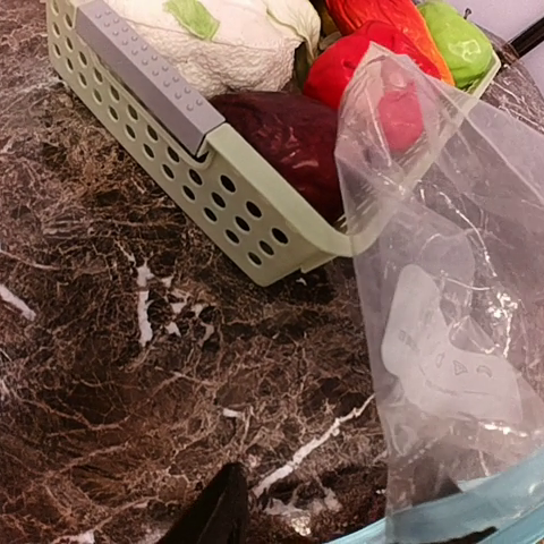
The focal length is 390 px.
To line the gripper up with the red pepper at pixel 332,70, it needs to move 2 millimeters right.
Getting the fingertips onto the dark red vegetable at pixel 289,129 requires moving 16 millimeters left, 79 millimeters up and 98 millimeters forward.
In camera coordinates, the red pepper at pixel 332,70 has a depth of 171 millimeters.
